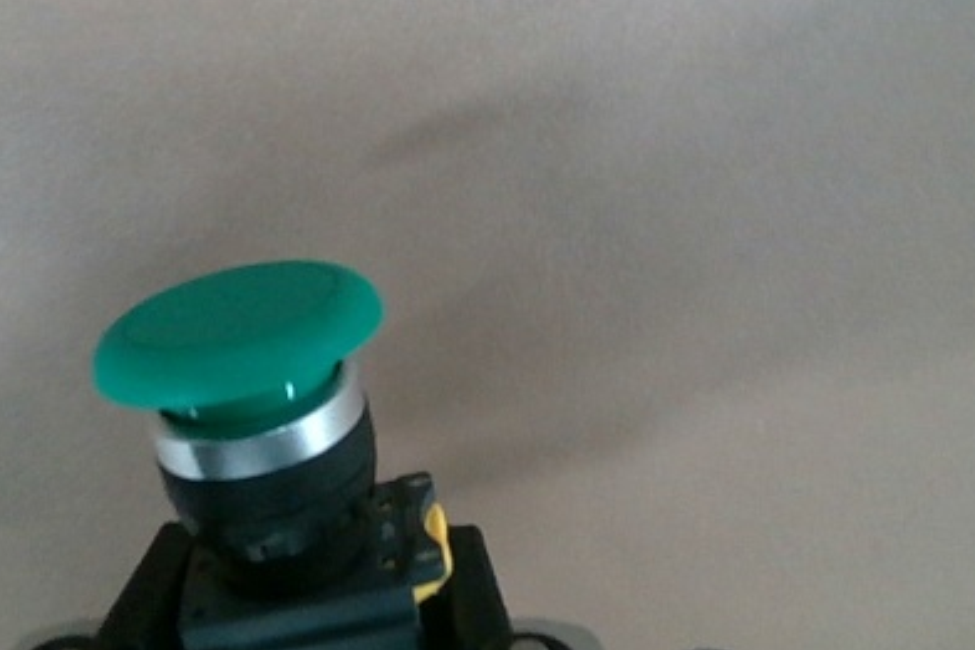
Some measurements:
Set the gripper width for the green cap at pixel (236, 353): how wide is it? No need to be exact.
The green cap at pixel (236, 353): about 38 millimetres.

